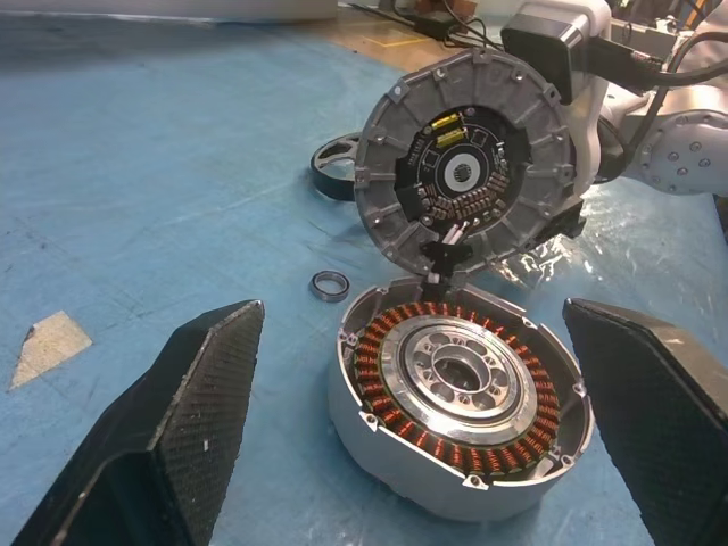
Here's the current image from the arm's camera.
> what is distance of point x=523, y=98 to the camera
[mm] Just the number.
172
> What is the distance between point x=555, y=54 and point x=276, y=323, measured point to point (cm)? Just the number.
17.4
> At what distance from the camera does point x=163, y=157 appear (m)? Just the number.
0.309
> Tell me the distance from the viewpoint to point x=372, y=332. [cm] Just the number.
17.9
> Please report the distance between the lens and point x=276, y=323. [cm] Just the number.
20.8
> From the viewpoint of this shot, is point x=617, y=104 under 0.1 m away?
No
